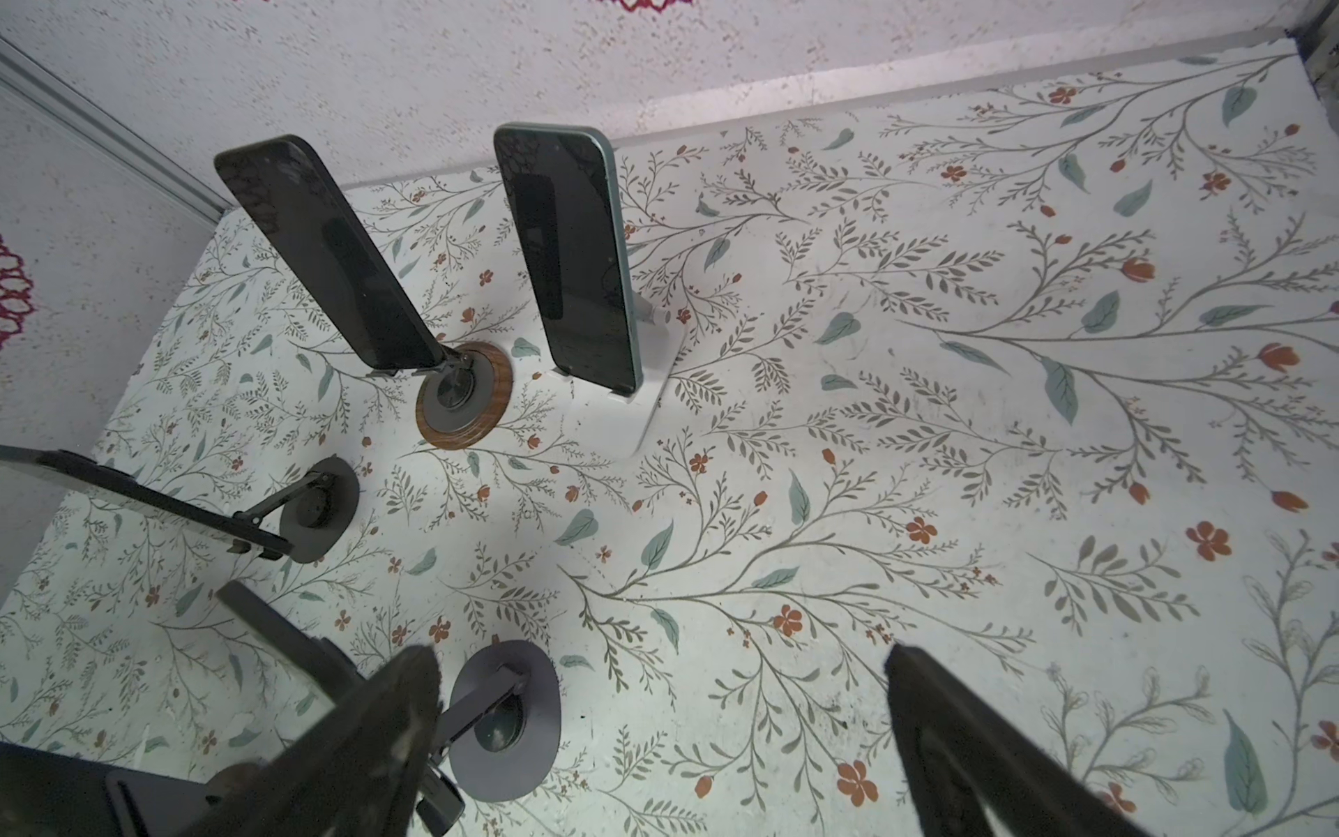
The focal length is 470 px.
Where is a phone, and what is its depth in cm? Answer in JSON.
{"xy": [555, 161], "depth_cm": 22.6}
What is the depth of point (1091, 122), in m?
0.33
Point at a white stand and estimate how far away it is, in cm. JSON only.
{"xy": [607, 420], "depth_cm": 34.8}
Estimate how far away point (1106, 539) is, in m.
0.24
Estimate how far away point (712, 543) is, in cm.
30.1
